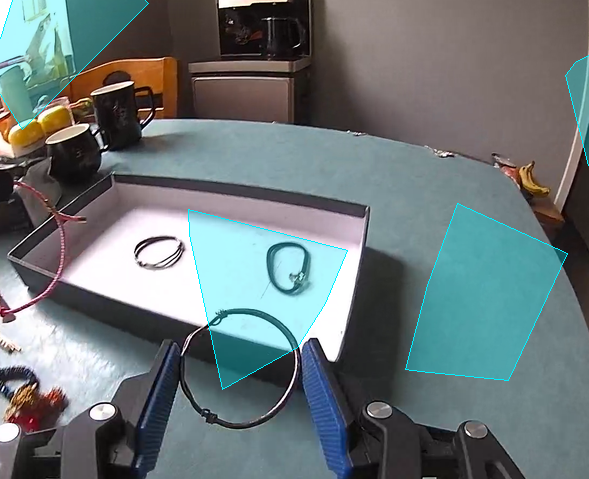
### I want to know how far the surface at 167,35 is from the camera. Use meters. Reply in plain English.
The surface at 167,35 appears at a camera distance of 1.307 m.

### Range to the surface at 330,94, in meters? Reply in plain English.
Relative to the camera, the surface at 330,94 sits at a depth of 1.358 m.

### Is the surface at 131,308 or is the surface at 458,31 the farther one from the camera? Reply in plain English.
Of the surface at 131,308 and the surface at 458,31, the one with the larger depth is the surface at 458,31.

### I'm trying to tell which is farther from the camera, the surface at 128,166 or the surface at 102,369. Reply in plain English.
As for the surface at 128,166 and the surface at 102,369, the farther away is the surface at 128,166.

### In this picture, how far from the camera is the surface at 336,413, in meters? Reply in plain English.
The range from the camera to the surface at 336,413 is 0.075 m.

